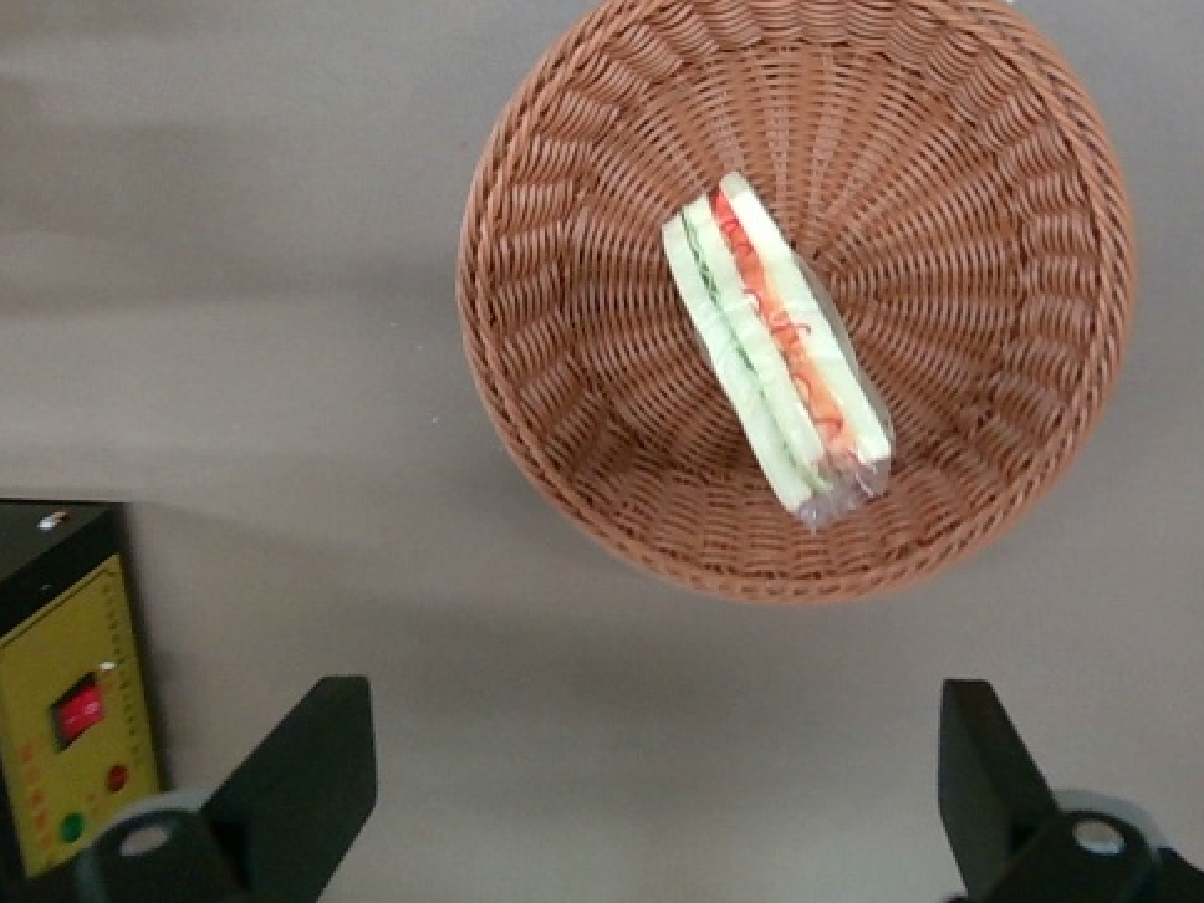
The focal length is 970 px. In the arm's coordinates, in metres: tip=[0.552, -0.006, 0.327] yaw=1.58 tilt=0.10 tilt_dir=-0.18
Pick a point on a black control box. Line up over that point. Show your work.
Black control box: at (46, 682)
Where the gripper would land: (713, 356)
Offset right in the picture ~ -0.314 m
Offset up in the picture ~ -0.156 m
Picture right, in the arm's axes = (cos(yaw), sin(yaw)) = (cos(1.58), sin(1.58)) = (-0.009, 1.000)
Picture up, in the arm's axes = (-sin(yaw), cos(yaw)) = (-1.000, -0.009)
Move = offset right * picture right + offset up * picture up = -0.314 * (-0.009, 1.000) + (-0.156) * (-1.000, -0.009) = (0.159, -0.313) m
Goal = tip + move = (0.552, -0.006) + (0.159, -0.313) = (0.711, -0.319) m
Distance to move = sqrt(0.159**2 + (-0.313)**2) = 0.351 m
Lined up already (within 0.02 m)? 0.351 >= 0.02, so no
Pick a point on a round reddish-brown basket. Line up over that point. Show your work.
Round reddish-brown basket: at (978, 148)
Where the gripper would land: (713, 356)
Offset right in the picture ~ 0.121 m
Offset up in the picture ~ 0.082 m
Picture right, in the arm's axes = (cos(yaw), sin(yaw)) = (cos(1.58), sin(1.58)) = (-0.009, 1.000)
Picture up, in the arm's axes = (-sin(yaw), cos(yaw)) = (-1.000, -0.009)
Move = offset right * picture right + offset up * picture up = 0.121 * (-0.009, 1.000) + 0.082 * (-1.000, -0.009) = (-0.083, 0.120) m
Goal = tip + move = (0.552, -0.006) + (-0.083, 0.120) = (0.469, 0.114) m
Distance to move = sqrt((-0.083)**2 + 0.120**2) = 0.146 m
Lined up already (within 0.02 m)? 0.146 >= 0.02, so no
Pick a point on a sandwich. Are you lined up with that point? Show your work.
Sandwich: at (772, 374)
Where the gripper would land: (713, 356)
Offset right in the picture ~ 0.024 m
Offset up in the picture ~ -0.003 m
Picture right, in the arm's axes = (cos(yaw), sin(yaw)) = (cos(1.58), sin(1.58)) = (-0.009, 1.000)
Picture up, in the arm's axes = (-sin(yaw), cos(yaw)) = (-1.000, -0.009)
Move = offset right * picture right + offset up * picture up = 0.024 * (-0.009, 1.000) + (-0.003) * (-1.000, -0.009) = (0.003, 0.024) m
Goal = tip + move = (0.552, -0.006) + (0.003, 0.024) = (0.555, 0.018) m
Distance to move = sqrt(0.003**2 + 0.024**2) = 0.024 m
Lined up (within 0.02 m)? 0.024 >= 0.02, so no
